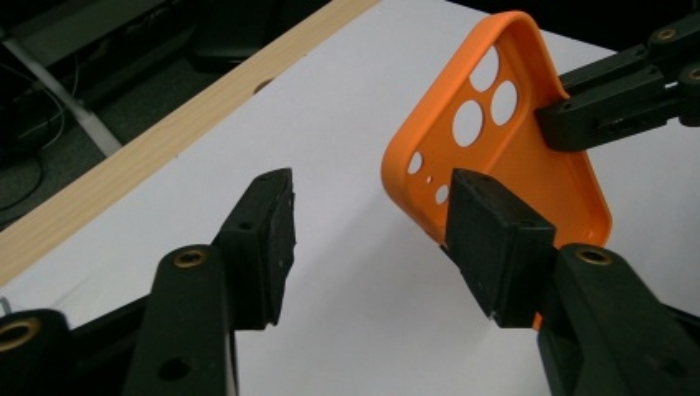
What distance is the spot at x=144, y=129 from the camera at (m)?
1.405
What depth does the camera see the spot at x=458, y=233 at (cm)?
9.7
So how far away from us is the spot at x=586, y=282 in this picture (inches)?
2.5
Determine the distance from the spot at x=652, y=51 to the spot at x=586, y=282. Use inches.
4.8
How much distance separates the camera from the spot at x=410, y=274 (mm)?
283
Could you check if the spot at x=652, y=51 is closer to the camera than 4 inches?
No.
